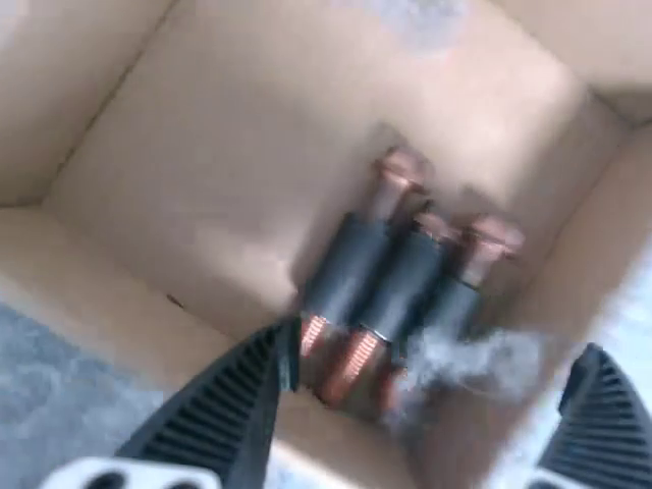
<question>Please tell me the depth of the box floor near (205, 183) as seen from the camera. Give it in centimeters.</question>
<answer>15.6 cm</answer>
<question>What distance separates pixel (108, 156) from the camera? Give it in centimeters.</question>
<answer>15.3 cm</answer>
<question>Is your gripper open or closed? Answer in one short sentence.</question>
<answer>Your gripper is open.</answer>
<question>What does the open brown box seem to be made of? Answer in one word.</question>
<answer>Cardboard</answer>
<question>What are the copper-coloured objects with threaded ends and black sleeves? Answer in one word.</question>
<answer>Bolts</answer>
